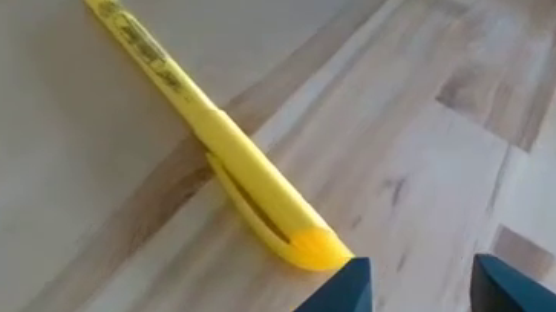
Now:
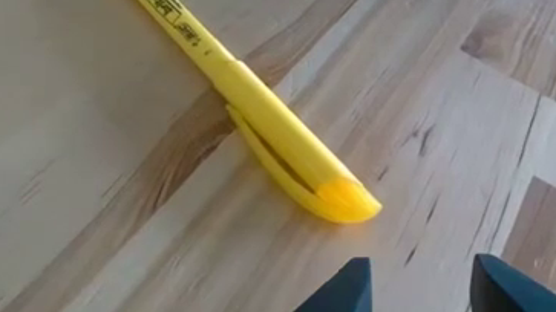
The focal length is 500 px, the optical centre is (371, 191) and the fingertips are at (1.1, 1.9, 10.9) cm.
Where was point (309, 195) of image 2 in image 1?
[283, 244]
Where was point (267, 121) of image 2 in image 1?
[245, 169]
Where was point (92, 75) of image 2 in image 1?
[74, 120]
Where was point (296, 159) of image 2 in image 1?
[272, 208]
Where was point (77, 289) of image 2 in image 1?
out of view
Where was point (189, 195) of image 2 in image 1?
[164, 241]
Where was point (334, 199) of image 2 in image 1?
[308, 248]
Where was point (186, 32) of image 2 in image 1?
[168, 80]
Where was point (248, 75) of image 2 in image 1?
[228, 124]
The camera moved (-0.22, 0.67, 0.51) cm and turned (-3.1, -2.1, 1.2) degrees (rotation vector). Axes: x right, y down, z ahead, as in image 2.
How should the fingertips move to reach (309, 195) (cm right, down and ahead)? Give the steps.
In image 1: (283, 244)
Lens distortion: small
Corrected for the turn = (283, 244) rotated by (3.1, 2.1, -1.2) degrees = (303, 218)
Parallax in y = 218 − 195 = 23 px
Pixels from centre = 218 − 191 = 27 px
Depth = (focal length × move down − pixels from centre × move ahead) ÷ parallax = (500 × 0.67 − 27 × 0.51) ÷ 23 = (335 − 13.77) ÷ 23 = 321.23 ÷ 23 = 14.0 cm
Right of the camera = (x − centre x) × depth ÷ focal length = (309 − 371) × 14.0 ÷ 500 = -1.7 cm
Down from the camera = (y − centre y) × depth ÷ focal length = (195 − 191) × 14.0 ÷ 500 = 0.1 cm
Offset = (right, down, depth) − fingertips = (-1.7, 0.1, 14.0) − (1.1, 1.9, 10.9) = (-2.8, -1.8, 3.1) cm
Is that point where the fingertips would close? no
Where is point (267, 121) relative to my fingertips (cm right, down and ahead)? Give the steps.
In image 1: (245, 169)
Lens distortion: small
Corrected for the turn = (245, 169) rotated by (3.1, 2.1, -1.2) degrees = (263, 145)
Parallax in y = 145 − 121 = 24 px
Pixels from centre = 145 − 191 = -46 px
Depth = (focal length × move down − pixels from centre × move ahead) ÷ parallax = (500 × 0.67 − (-46) × 0.51) ÷ 24 = (335 − (-23.46)) ÷ 24 = 358.46 ÷ 24 = 14.9 cm
Right of the camera = (x − centre x) × depth ÷ focal length = (267 − 371) × 14.9 ÷ 500 = -3.1 cm
Down from the camera = (y − centre y) × depth ÷ focal length = (121 − 191) × 14.9 ÷ 500 = -2.1 cm
Offset = (right, down, depth) − fingertips = (-3.1, -2.1, 14.9) − (1.1, 1.9, 10.9) = (-4.2, -4.0, 4.0) cm
Is that point where the fingertips would close? no
